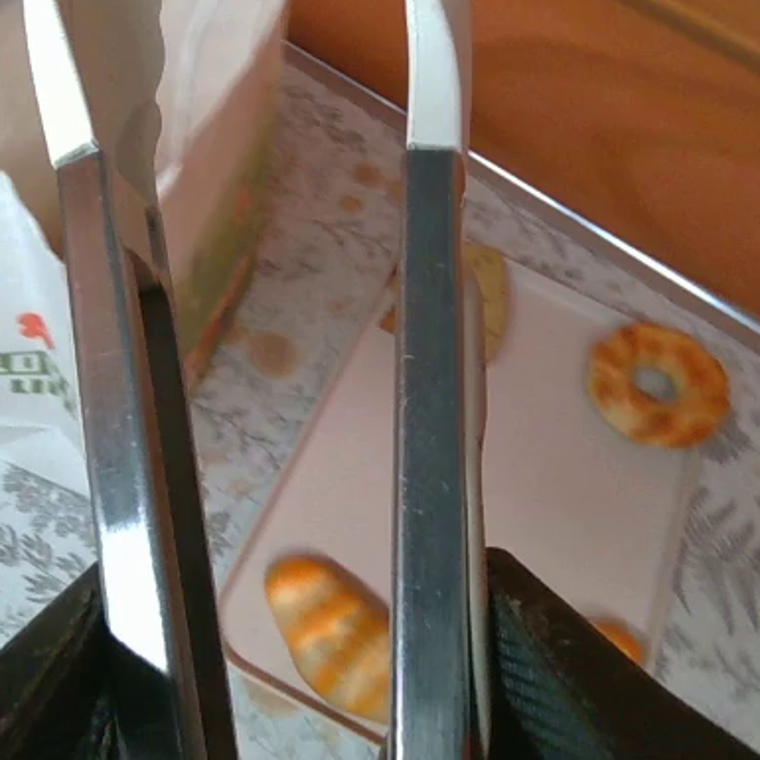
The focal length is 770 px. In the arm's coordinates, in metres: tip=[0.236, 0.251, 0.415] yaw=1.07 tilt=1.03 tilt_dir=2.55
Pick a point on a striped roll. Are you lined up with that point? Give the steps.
Striped roll: pixel (330, 632)
Where the gripper would land if it went straight down: (197, 758)
Offset right in the picture ≈ 0.073 m
Offset up in the picture ≈ 0.064 m
Picture right, in the arm's axes = (cos(yaw), sin(yaw)) = (cos(1.07), sin(1.07)) = (0.480, 0.877)
Picture up, in the arm's axes = (-sin(yaw), cos(yaw)) = (-0.877, 0.480)
Move = offset right × picture right + offset up × picture up = 0.073 × (0.480, 0.877) + 0.064 × (-0.877, 0.480) = (-0.021, 0.095) m
New position = tip + move = (0.236, 0.251) + (-0.021, 0.095) = (0.215, 0.346) m
Distance to move = √((-0.021)² + 0.095²) = 0.097 m
Lined up (within 0.02 m)? 0.097 ≥ 0.02, so no
